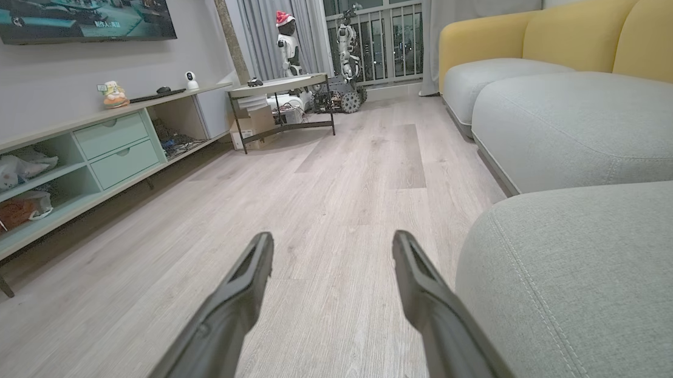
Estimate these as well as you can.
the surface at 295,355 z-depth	67cm.
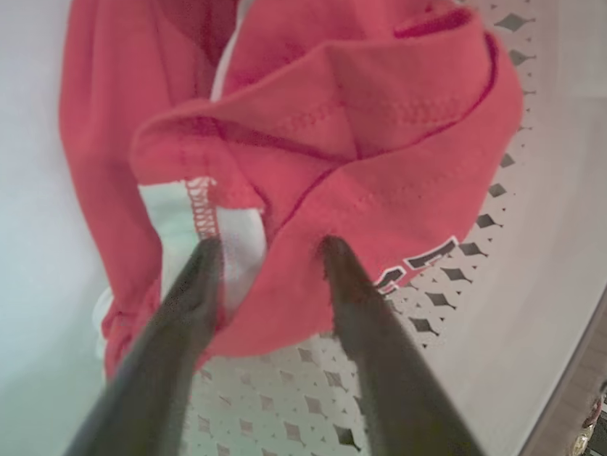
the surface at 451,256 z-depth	16cm.
